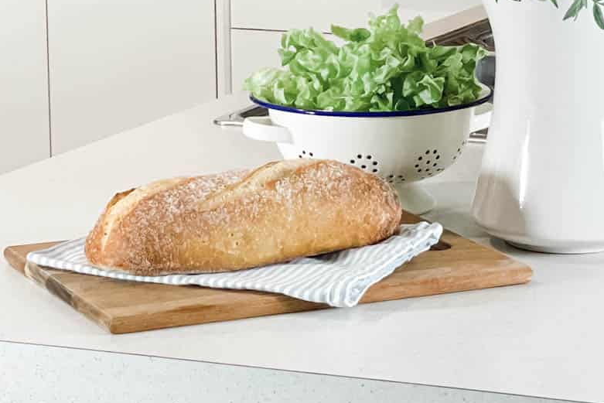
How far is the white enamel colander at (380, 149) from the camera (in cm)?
337.9
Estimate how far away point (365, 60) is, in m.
3.406
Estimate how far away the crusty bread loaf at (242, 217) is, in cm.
318.3
